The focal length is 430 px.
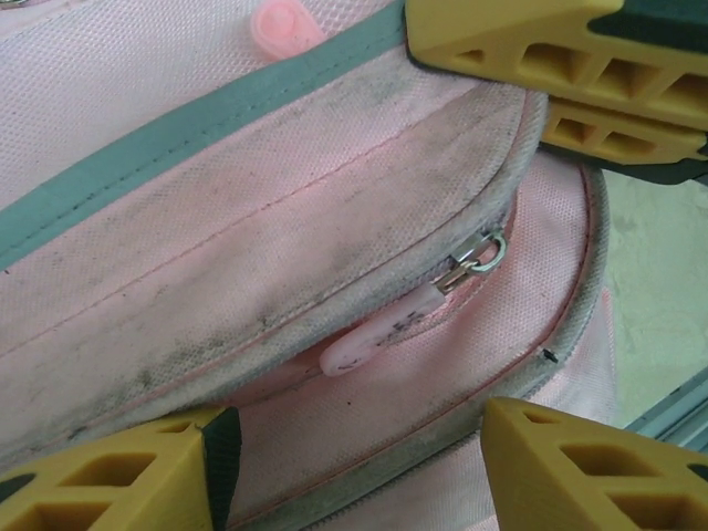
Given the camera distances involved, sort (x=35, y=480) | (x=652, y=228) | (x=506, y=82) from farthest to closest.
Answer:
(x=652, y=228) → (x=506, y=82) → (x=35, y=480)

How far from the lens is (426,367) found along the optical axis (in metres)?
0.099

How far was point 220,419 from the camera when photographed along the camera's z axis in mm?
84

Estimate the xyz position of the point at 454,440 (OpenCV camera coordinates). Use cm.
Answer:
(2.3, 3.9, 9.3)

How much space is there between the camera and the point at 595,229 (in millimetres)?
105

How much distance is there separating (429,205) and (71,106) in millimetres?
80

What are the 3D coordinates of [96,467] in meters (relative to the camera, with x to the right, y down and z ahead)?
(-0.041, 0.034, 0.070)

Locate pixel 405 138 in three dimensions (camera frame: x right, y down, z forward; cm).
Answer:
(1.2, -2.6, 9.1)

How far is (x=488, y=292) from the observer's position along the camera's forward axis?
10.0 centimetres

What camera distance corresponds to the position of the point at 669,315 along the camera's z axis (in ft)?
1.086

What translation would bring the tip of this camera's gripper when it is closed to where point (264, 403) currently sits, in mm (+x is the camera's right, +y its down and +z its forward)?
(-20, -2, 6)

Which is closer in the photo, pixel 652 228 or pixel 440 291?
pixel 440 291

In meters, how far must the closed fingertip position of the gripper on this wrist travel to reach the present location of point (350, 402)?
0.005

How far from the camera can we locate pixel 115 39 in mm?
93

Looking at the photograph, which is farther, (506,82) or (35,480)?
(506,82)

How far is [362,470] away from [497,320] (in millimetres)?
45

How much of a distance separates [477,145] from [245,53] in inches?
2.18

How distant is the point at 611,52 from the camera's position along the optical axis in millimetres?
66

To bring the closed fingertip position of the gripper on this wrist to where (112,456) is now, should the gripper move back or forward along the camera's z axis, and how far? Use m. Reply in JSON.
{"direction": "back", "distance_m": 0.022}

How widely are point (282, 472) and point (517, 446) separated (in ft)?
0.169

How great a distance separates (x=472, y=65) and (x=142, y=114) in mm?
71

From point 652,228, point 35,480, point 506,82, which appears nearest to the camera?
point 35,480

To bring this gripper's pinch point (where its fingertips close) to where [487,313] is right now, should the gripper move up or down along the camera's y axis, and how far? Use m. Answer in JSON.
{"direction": "up", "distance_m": 0.023}

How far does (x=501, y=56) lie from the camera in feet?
0.249

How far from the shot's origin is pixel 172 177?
9.5cm

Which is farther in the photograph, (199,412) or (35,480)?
(199,412)

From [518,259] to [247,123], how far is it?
70mm
